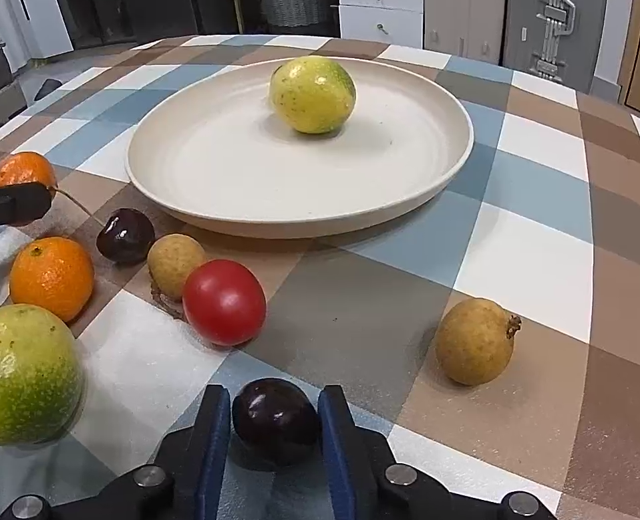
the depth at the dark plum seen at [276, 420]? Approx. 112 millimeters.
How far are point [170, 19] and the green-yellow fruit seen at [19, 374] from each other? Approx. 2362 millimeters.
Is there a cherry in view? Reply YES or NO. YES.
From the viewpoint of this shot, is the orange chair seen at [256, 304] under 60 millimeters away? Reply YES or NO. No orange chair in view.
